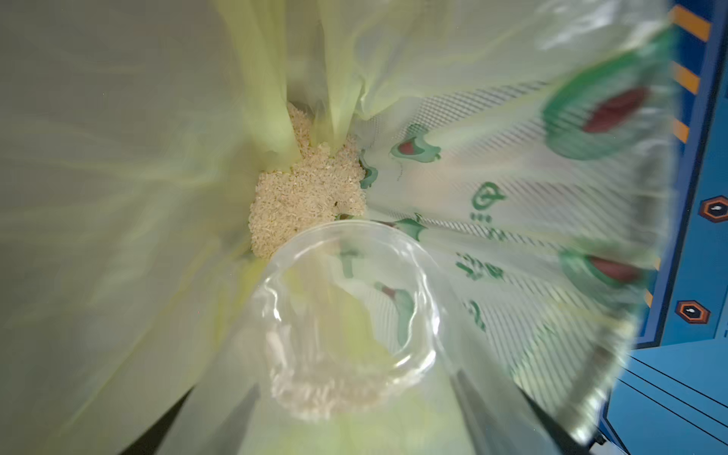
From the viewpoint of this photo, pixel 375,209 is 27 cm away.
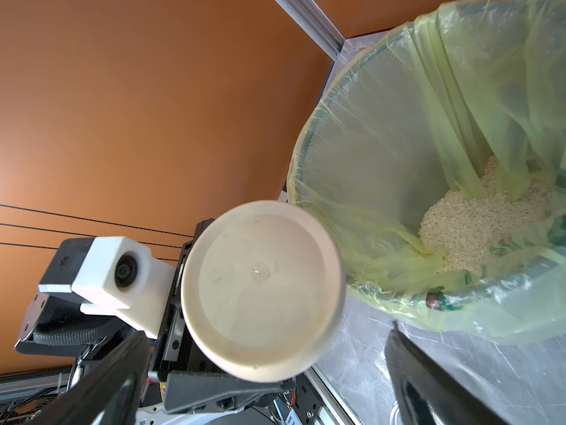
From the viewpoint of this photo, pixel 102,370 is 7 cm away.
